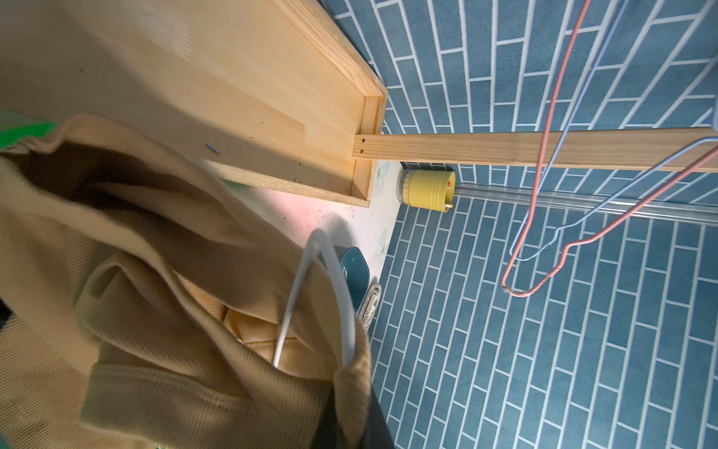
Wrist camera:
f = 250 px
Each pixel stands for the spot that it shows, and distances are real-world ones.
> What's the distance between the spot at (614, 398) and the spot at (582, 396)?
5.9 cm
> What's the distance between the spot at (652, 12) and the spot at (351, 153)?
43.3 cm
> What's the distance between the spot at (311, 424) and the spot at (460, 380)?
79.8 cm
> Looking at this photo, what's the depth of the spot at (351, 153)?
54.5 cm
